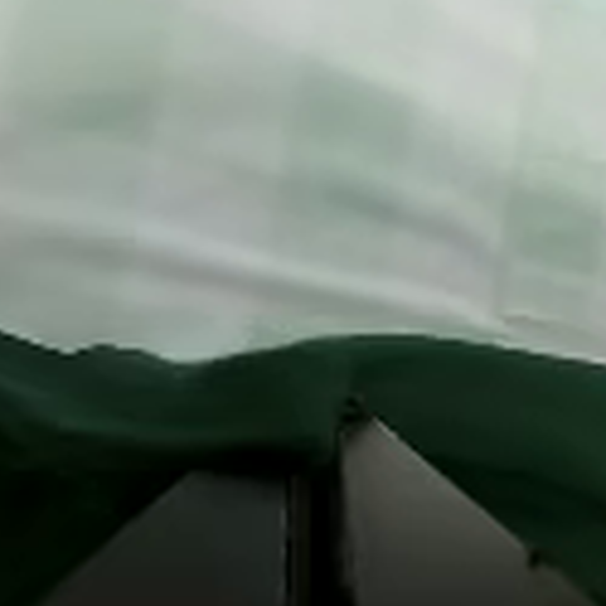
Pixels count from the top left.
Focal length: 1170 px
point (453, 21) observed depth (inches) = 14
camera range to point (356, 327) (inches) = 13
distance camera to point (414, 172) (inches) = 13
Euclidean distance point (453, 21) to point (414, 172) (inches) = 2
